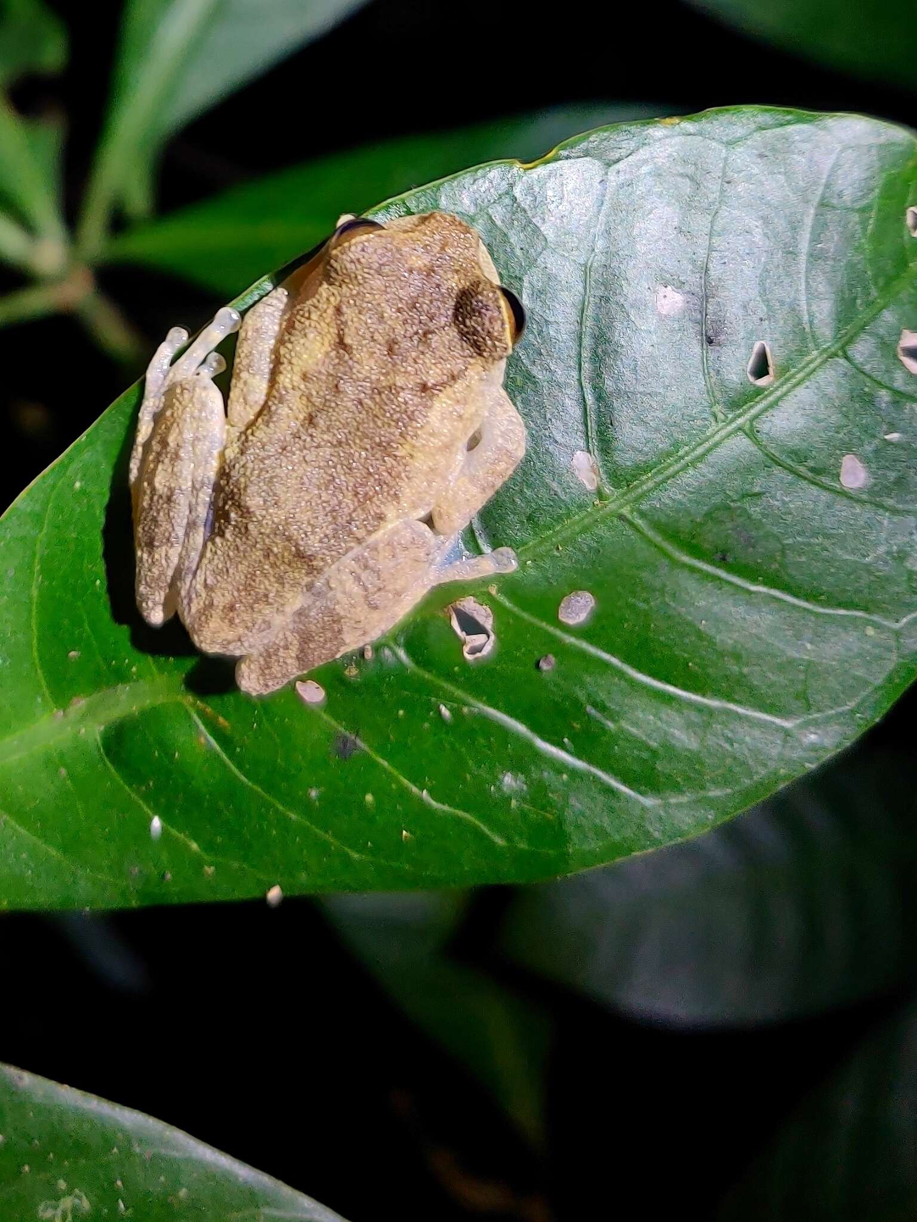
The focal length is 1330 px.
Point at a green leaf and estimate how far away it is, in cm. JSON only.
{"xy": [330, 191], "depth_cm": 14.9}
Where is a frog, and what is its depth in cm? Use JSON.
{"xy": [328, 450], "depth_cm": 11.7}
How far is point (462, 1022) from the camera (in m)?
0.159
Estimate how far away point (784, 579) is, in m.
0.101
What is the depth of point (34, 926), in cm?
16.4
